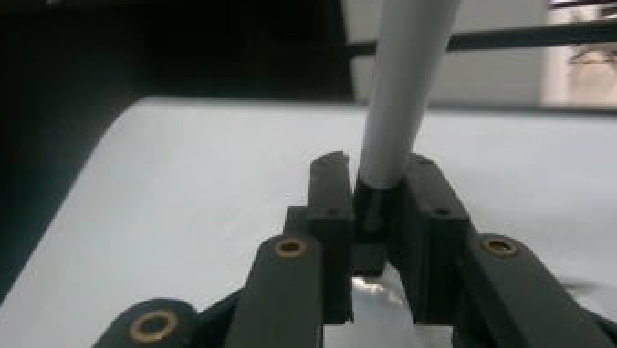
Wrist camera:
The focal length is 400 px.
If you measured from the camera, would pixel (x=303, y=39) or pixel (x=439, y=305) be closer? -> pixel (x=439, y=305)
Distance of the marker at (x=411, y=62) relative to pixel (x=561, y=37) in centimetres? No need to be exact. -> 84 centimetres
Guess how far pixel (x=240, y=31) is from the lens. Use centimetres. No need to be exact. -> 124 centimetres
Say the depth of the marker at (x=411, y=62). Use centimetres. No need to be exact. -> 7 centimetres
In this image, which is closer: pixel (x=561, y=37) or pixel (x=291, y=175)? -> pixel (x=291, y=175)
